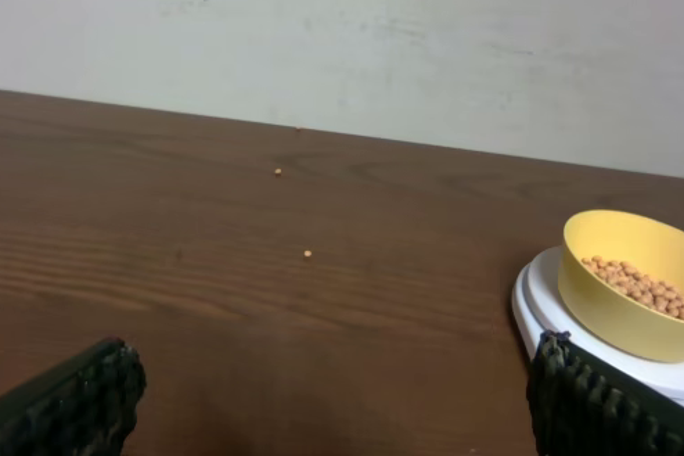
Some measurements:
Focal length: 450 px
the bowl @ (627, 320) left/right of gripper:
Right.
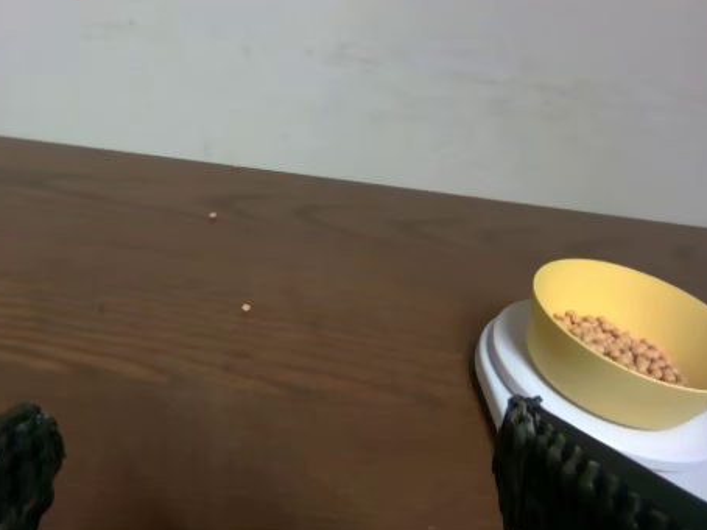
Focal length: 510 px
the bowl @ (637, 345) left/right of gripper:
Right.
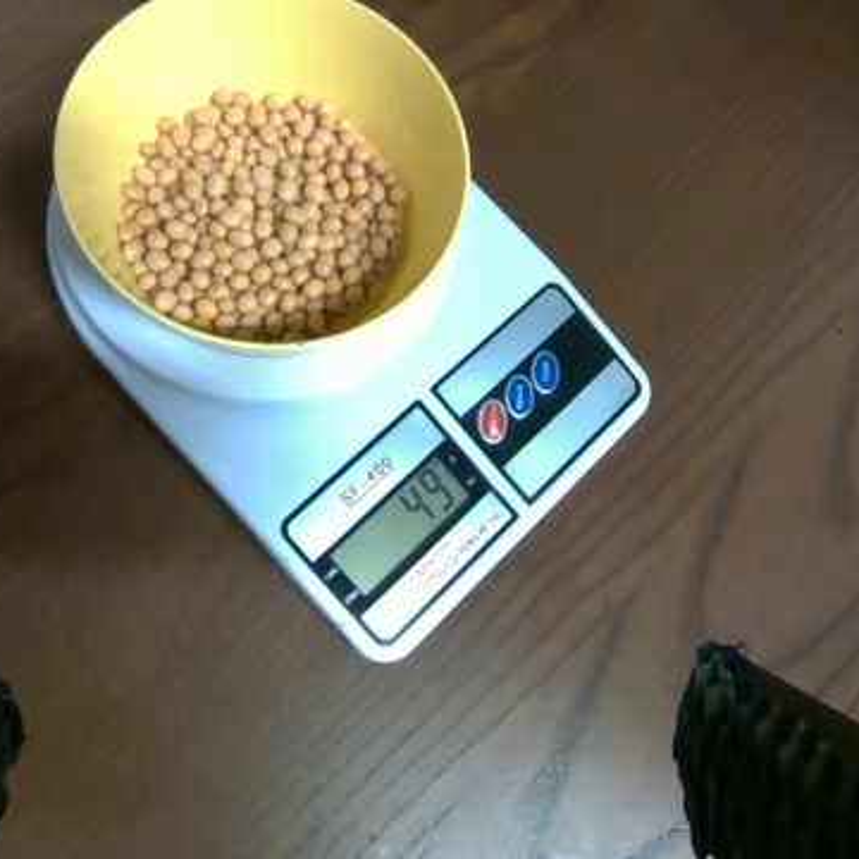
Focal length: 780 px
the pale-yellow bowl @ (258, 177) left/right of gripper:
Left.
